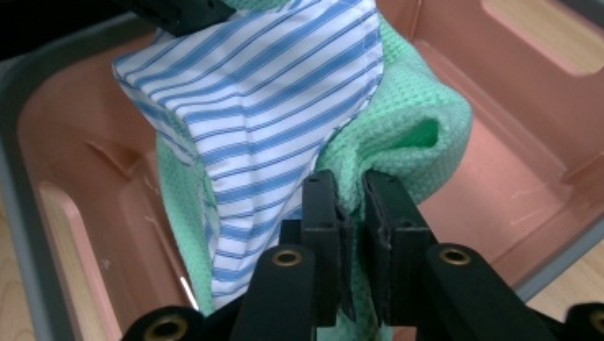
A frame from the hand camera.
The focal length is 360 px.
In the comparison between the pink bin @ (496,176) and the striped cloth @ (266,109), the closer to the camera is the striped cloth.
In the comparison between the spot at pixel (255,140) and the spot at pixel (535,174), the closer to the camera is the spot at pixel (255,140).
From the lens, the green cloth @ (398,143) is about 11.6cm away.
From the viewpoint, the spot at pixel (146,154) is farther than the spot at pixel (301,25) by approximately 11.7cm.
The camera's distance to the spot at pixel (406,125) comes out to 11.1cm.
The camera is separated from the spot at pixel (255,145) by 13.0cm.
